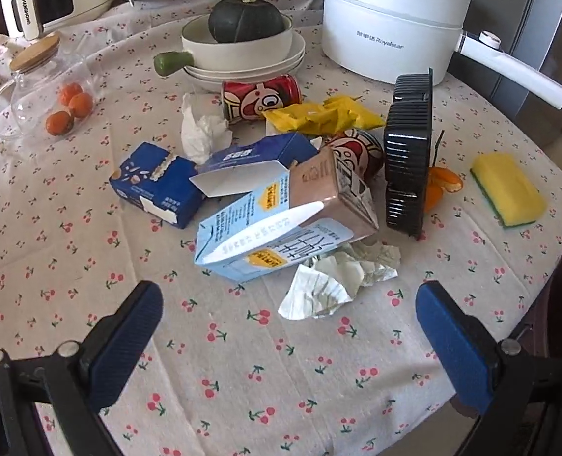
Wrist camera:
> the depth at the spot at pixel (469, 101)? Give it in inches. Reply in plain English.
The spot at pixel (469, 101) has a depth from the camera of 15.1 inches.
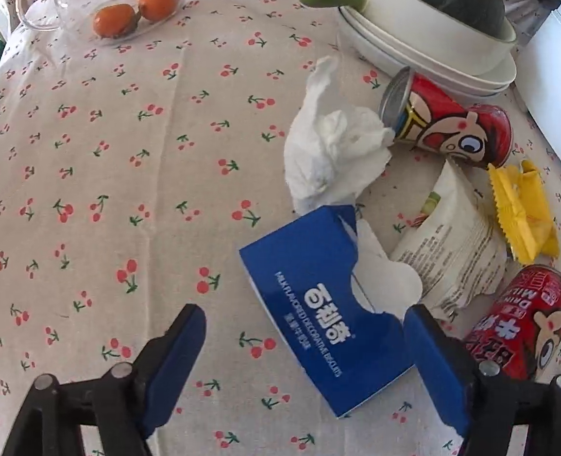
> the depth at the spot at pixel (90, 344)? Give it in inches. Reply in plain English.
The spot at pixel (90, 344) has a depth from the camera of 5.1 inches.
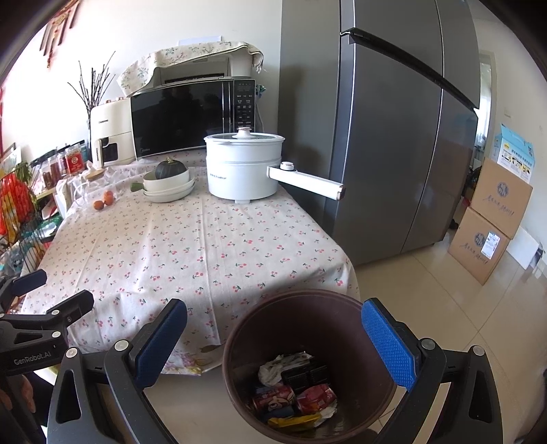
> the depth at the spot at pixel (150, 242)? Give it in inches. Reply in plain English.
The spot at pixel (150, 242) has a depth from the camera of 15.6 inches.
